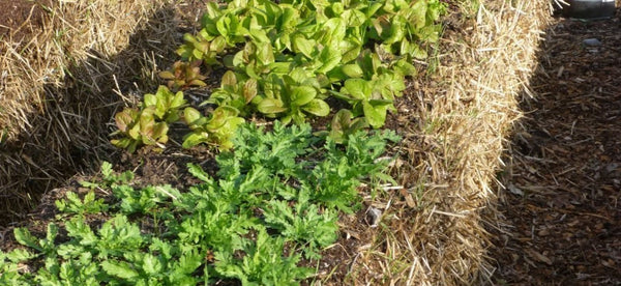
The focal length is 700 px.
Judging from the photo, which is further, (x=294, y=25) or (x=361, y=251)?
(x=294, y=25)

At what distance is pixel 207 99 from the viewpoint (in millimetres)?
3258

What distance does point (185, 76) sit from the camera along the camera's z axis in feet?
11.2

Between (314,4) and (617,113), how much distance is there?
1.95m

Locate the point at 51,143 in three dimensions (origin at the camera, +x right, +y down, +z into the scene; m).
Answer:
(-1.47, 0.00, 3.98)

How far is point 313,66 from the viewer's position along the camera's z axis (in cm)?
322

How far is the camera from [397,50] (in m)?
3.59

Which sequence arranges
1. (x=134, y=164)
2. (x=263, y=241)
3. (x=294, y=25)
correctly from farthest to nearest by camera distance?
1. (x=294, y=25)
2. (x=134, y=164)
3. (x=263, y=241)

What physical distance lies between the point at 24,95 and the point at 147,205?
164 cm

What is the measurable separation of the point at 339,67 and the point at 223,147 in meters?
0.71

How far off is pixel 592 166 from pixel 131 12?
2805 mm

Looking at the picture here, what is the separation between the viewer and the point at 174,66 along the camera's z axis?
3426mm

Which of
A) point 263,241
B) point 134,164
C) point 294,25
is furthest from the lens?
point 294,25

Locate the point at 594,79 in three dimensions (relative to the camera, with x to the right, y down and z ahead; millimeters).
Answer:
(1808, -405, 4461)

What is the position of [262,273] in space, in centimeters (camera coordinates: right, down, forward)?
(-15, 42, 226)

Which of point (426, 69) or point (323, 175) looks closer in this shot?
point (323, 175)

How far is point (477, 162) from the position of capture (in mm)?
3471

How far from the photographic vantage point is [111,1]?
13.6 ft

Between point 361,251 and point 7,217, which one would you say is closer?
point 361,251

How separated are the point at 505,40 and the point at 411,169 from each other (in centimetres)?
148

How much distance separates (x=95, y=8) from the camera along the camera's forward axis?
4082 mm

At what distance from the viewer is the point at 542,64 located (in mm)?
4688

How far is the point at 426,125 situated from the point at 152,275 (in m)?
1.50
